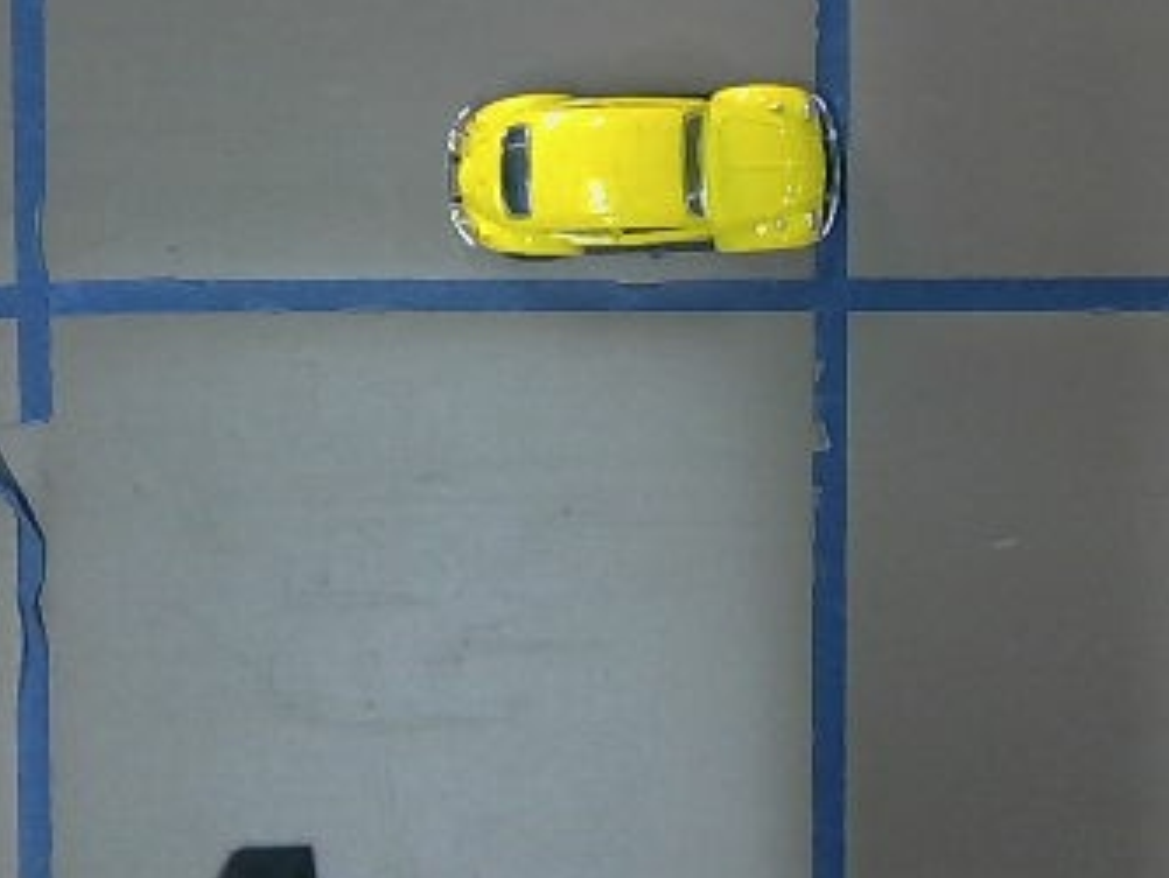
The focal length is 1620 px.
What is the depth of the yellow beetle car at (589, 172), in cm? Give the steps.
Actual span ≈ 11.1 cm
Edges: (448, 177), (836, 165)
Span in pixels = √((836 − 448)² + (177 − 165)²) = 388 px
Distance = focal length × actual span / span in pixels = 1620 × 11.1 / 388 = 46.3 cm
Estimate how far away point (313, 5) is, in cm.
48.5
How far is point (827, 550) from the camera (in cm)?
48.3
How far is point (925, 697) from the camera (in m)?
0.483
